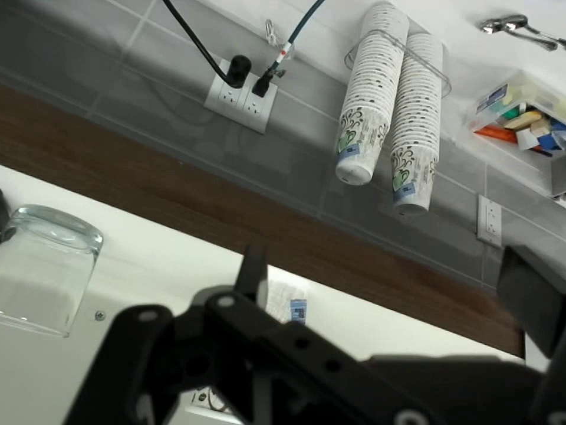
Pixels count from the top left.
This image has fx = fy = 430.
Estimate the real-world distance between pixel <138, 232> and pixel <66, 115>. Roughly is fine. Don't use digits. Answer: ten centimetres
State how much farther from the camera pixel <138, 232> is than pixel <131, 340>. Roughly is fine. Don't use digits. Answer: twenty-five centimetres
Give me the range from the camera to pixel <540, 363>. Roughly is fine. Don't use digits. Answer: forty-one centimetres
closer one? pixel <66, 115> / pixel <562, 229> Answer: pixel <66, 115>
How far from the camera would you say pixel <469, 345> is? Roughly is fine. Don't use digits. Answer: forty-three centimetres
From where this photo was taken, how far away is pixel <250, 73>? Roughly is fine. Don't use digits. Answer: seventy-nine centimetres
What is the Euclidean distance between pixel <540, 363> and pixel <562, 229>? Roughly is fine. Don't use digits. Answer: seventy-nine centimetres
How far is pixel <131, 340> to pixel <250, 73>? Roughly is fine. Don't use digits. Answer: seventy-five centimetres
